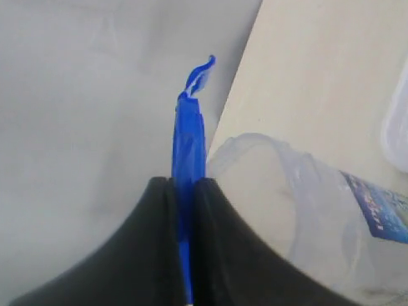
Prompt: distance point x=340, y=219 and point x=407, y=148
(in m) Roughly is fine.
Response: approximately 0.15 m

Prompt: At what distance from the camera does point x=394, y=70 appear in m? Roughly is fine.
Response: approximately 0.33 m

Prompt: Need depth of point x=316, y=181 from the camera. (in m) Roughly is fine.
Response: approximately 0.18 m

